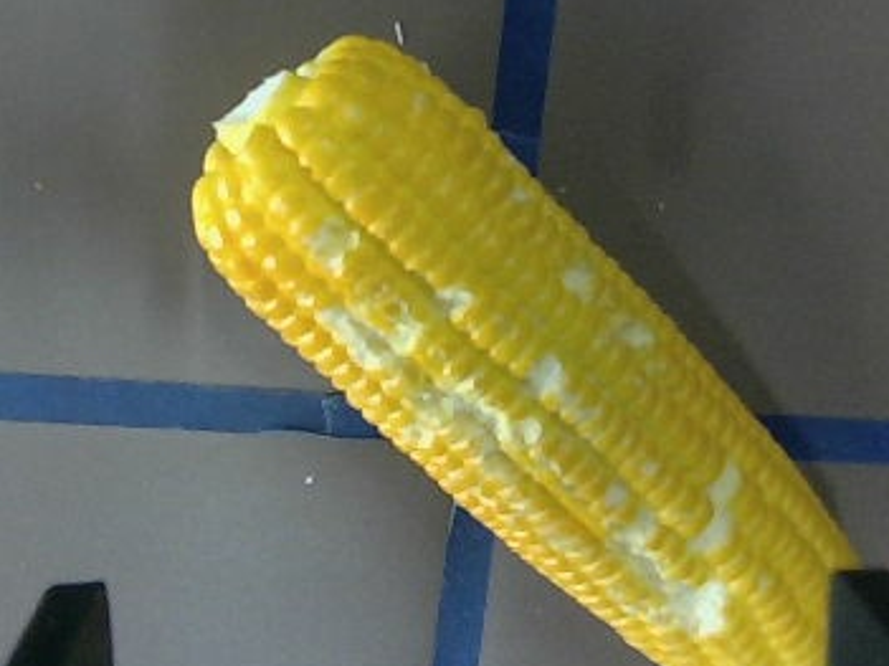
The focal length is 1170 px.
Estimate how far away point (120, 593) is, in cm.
24.3
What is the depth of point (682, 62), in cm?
22.9
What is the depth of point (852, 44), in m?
0.23
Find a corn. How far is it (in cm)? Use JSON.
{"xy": [365, 213], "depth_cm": 17.8}
